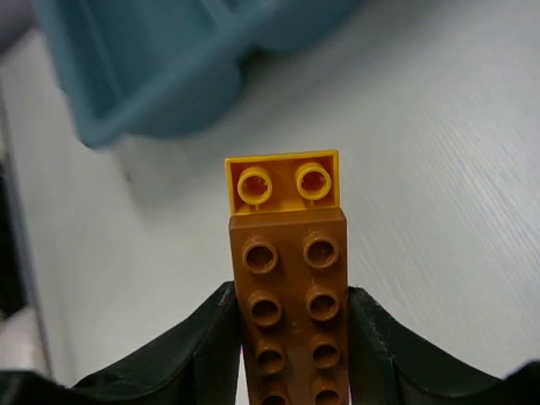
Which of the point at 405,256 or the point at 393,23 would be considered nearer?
the point at 405,256

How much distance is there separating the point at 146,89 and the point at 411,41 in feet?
0.664

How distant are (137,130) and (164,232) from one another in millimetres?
97

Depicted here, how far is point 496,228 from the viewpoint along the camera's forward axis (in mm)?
284

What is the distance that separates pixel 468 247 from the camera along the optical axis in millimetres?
288

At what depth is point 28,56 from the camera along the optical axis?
0.588 m

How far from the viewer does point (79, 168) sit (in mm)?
480

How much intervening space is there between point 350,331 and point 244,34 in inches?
9.59

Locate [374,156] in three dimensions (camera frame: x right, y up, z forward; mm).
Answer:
(77, 34, 338)

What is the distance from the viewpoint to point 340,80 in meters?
0.372

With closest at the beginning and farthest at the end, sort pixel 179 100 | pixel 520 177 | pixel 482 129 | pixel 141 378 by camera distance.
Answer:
pixel 141 378 < pixel 520 177 < pixel 482 129 < pixel 179 100

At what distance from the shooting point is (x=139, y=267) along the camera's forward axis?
1.329ft

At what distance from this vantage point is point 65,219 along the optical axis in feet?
1.527

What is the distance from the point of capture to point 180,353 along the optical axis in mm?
88

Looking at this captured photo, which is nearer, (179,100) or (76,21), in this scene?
(179,100)

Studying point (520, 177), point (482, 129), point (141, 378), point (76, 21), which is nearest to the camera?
point (141, 378)

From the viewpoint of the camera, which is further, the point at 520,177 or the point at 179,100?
the point at 179,100

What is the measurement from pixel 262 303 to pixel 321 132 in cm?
25.8

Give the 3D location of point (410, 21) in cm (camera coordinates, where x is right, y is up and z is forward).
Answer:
(11.0, 14.1, 36.0)

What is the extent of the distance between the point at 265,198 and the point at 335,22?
29.3 cm

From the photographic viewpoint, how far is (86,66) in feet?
1.294

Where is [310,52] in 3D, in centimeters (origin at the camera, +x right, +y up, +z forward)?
(3.4, 12.6, 39.4)
